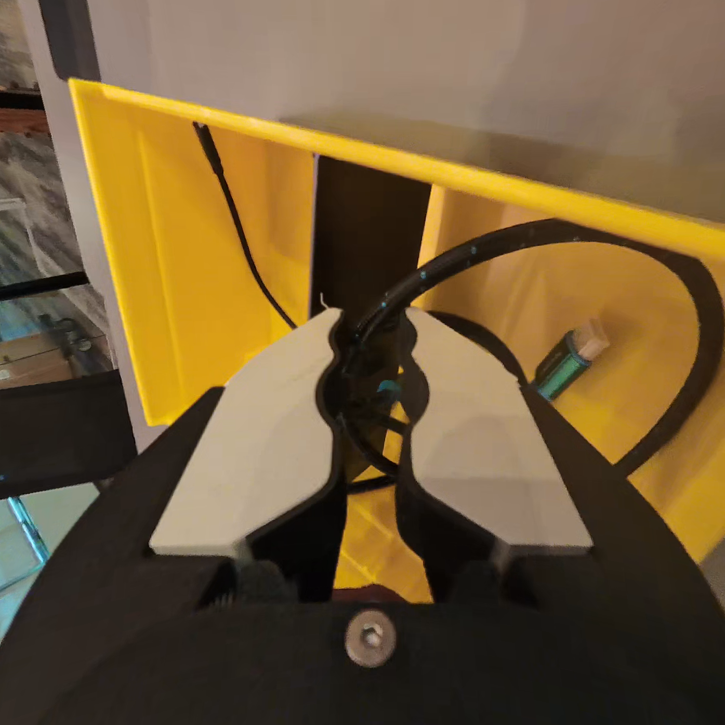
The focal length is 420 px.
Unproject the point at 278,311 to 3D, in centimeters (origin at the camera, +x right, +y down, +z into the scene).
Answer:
(-6.1, -3.8, 30.8)

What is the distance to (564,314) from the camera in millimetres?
180

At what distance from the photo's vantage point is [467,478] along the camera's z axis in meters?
0.07

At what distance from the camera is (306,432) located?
83mm

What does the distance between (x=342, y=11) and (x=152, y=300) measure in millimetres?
191

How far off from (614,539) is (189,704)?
0.195ft

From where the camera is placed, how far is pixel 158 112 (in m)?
0.22

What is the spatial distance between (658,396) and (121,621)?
18.8 centimetres

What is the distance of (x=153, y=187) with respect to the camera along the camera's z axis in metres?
0.24

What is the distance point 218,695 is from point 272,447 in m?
0.04

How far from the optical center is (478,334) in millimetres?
197

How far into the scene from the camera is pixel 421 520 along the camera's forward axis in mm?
71

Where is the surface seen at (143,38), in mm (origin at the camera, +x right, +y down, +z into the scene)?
(-168, -250, 318)

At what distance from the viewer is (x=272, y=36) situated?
0.23m

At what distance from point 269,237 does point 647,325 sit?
237 millimetres

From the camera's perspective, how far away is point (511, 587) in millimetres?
63

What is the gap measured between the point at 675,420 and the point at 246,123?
0.567 ft

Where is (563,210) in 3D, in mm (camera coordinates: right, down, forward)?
(37, -28, 75)
